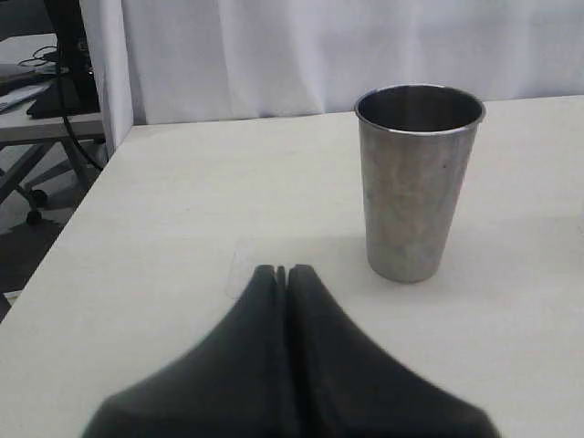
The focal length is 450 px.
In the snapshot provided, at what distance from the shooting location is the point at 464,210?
0.447m

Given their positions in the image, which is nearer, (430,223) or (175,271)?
(430,223)

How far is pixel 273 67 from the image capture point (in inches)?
24.79

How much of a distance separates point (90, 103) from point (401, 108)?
626mm

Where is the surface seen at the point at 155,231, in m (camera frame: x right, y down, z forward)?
(-0.137, 0.033, 0.457)

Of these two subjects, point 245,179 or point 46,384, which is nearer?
point 46,384

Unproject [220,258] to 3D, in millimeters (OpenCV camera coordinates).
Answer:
(-64, 55, 412)

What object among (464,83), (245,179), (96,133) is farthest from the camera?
(96,133)

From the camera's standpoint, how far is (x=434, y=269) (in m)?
0.371

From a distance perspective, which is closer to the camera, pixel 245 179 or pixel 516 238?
pixel 516 238

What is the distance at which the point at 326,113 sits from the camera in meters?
0.677

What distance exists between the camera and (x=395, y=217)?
12.99 inches

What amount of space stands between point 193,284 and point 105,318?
0.073m

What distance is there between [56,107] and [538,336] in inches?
31.43

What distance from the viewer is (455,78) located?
26.02 inches

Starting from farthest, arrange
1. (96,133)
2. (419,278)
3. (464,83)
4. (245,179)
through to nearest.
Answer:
1. (96,133)
2. (464,83)
3. (245,179)
4. (419,278)

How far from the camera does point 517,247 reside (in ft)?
1.296

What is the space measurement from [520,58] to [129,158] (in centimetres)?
56.3

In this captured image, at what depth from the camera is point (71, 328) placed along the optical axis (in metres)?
0.358

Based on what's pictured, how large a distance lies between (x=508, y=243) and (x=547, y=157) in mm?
178

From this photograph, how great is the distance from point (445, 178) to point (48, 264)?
362mm

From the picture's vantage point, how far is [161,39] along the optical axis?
607 mm

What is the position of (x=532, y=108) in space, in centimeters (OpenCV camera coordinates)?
(33.8, -12.6, 63.4)
